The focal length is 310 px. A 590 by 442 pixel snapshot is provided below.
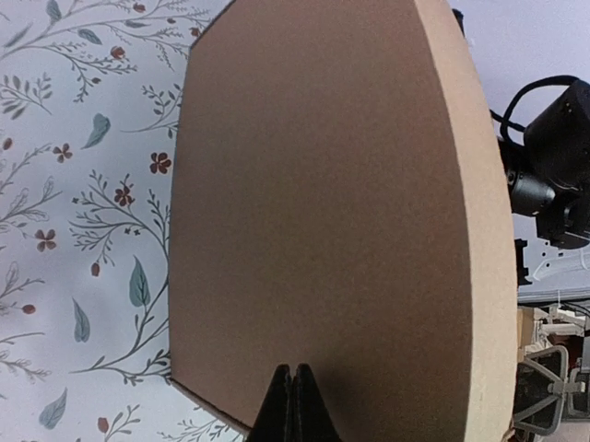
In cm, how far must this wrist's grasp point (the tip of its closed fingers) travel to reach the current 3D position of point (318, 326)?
2.0

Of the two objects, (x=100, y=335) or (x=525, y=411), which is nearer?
(x=100, y=335)

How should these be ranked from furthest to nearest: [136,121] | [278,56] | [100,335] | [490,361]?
[136,121] > [100,335] > [278,56] > [490,361]

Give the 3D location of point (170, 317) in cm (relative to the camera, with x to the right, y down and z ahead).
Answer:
(-8.0, 6.6, 18.8)

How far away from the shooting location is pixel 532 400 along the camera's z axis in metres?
1.108

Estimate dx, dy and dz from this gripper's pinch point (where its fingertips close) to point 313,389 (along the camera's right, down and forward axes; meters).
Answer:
(0.006, -0.006, -0.016)

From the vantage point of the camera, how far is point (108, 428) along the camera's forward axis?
144 millimetres

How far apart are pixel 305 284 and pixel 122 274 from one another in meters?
0.133

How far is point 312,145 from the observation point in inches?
4.20

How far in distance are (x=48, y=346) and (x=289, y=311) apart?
0.490ft

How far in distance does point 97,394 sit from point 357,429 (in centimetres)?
16.2

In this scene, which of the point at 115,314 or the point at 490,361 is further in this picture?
the point at 115,314

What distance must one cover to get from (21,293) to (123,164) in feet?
0.345

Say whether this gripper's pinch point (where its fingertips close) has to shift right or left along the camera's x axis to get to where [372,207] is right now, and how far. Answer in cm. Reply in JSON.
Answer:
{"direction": "right", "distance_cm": 2.2}

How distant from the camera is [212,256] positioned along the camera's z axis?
152 mm

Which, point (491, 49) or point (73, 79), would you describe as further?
point (491, 49)

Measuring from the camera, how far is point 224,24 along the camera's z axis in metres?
0.188

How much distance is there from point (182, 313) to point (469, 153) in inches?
6.65

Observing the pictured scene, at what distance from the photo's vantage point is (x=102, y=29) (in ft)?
0.586

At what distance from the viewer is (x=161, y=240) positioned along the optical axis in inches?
7.74

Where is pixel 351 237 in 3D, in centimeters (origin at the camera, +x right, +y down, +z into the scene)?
(1.7, 0.6, 9.0)

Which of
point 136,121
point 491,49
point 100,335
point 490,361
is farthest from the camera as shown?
point 491,49

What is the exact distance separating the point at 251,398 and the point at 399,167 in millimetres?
105

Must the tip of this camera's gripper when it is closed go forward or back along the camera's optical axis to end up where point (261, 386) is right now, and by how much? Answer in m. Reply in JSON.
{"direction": "forward", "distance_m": 0.019}

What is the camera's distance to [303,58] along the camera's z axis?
0.116 m

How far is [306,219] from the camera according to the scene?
0.106 m

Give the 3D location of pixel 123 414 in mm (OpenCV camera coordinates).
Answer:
(-108, 127, 153)
